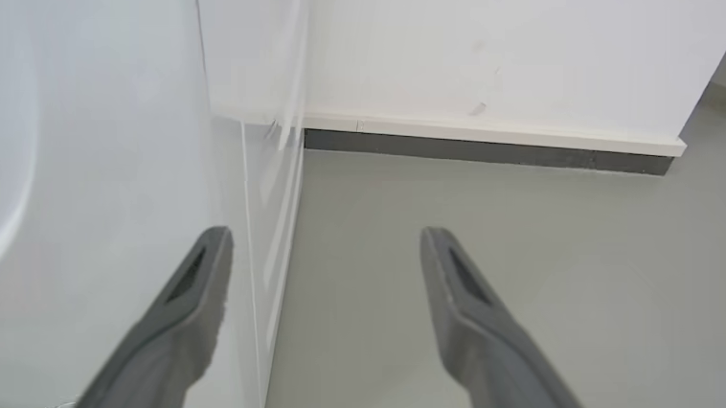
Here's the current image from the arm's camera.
What distance is point (720,86) from the camera at? Measure in cm.
Answer: 116.8 cm
Compare point (467,0) with point (76,187): which one is closer to the camera?
Answer: Point (76,187)
So how far away from us is point (534,127) in this picture? Measure in cm.
Answer: 88.3 cm
From where the camera sits, does point (221,160) lie nearer than point (16,374)? (yes/no)
Answer: Yes
If I'm looking through this camera, how far away is point (638,123)? Measure in cm.
Answer: 87.7 cm
How far is point (638,123) away from point (221,160)? Measure in cm.
Answer: 86.4 cm
Measure the straight-line distance from point (76,187) to point (16,374). Measure in cm.
Answer: 22.4 cm
